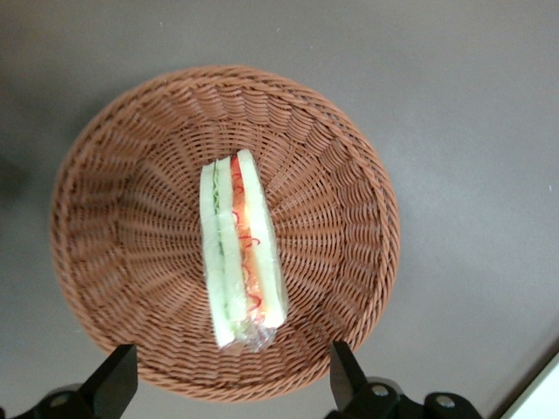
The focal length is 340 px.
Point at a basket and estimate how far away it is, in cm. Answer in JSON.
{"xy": [132, 174], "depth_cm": 30.6}
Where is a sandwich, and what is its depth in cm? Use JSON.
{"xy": [238, 253], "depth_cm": 23.6}
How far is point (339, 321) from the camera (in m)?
0.314
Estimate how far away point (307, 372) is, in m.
0.302
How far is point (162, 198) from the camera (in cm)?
31.1
